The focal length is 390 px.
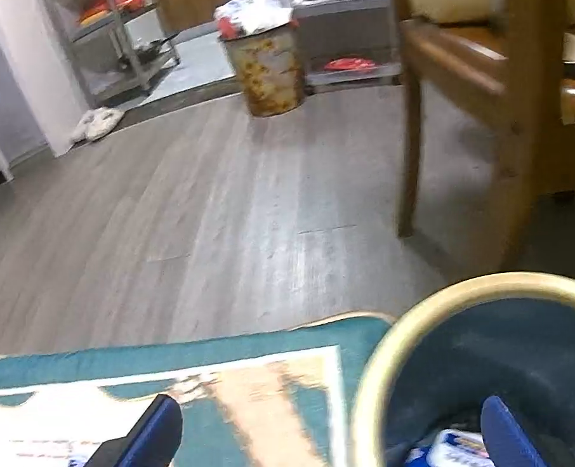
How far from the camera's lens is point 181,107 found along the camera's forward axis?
5.169ft

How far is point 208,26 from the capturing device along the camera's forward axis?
9.509 ft

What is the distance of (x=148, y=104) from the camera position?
1.778 m

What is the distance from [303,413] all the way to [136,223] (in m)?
0.835

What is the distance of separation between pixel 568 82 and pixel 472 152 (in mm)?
711

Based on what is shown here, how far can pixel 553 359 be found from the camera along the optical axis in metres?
0.293

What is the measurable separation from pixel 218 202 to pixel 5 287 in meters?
0.743

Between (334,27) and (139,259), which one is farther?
(334,27)

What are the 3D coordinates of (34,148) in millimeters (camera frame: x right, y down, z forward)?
(-1278, -474, 1645)

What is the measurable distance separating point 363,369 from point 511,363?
0.551 feet

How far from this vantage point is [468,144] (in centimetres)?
90.2

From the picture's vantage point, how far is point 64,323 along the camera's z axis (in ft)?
2.553

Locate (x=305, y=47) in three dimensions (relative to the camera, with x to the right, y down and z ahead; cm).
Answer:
(4.8, -66.7, 128.5)

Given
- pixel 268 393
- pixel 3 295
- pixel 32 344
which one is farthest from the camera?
pixel 3 295

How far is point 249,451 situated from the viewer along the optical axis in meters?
0.261

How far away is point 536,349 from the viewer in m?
0.299

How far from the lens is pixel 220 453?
0.266m

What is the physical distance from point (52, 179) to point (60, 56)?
726mm

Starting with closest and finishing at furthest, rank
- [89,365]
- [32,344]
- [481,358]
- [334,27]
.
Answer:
[481,358]
[89,365]
[32,344]
[334,27]

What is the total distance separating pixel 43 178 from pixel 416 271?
164.1 centimetres

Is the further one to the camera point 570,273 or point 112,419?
point 570,273

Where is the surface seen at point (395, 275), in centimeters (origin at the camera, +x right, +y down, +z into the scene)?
(18.4, 6.9, 65.1)
